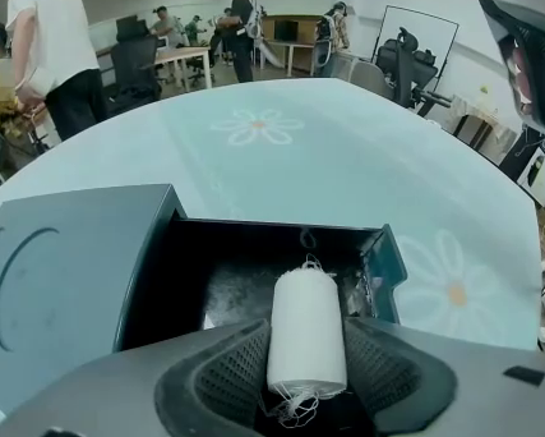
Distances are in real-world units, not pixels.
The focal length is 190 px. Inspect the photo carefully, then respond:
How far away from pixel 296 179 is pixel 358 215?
8.4 cm

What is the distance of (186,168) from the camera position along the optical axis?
0.24 m

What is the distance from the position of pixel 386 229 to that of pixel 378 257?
0.02m

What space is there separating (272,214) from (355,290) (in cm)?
10.5

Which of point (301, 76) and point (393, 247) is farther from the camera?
point (301, 76)

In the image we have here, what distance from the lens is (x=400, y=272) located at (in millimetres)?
101

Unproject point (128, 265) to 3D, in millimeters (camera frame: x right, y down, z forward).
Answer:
(-74, 23, 88)

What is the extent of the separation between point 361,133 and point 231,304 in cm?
34.8

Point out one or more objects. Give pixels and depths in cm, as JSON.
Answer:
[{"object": "dark teal box", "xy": [231, 274], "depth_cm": 15.1}]

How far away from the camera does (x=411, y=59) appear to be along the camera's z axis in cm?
105.8

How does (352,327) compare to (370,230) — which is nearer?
(352,327)

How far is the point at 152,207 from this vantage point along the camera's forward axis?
112 mm

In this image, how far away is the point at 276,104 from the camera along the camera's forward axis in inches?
15.47

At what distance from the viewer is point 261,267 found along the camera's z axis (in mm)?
153

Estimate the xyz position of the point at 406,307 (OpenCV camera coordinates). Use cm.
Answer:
(11.0, 7.5, 12.7)

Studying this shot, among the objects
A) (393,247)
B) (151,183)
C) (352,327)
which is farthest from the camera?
(151,183)

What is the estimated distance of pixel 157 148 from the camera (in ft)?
0.92

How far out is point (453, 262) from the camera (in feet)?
0.49
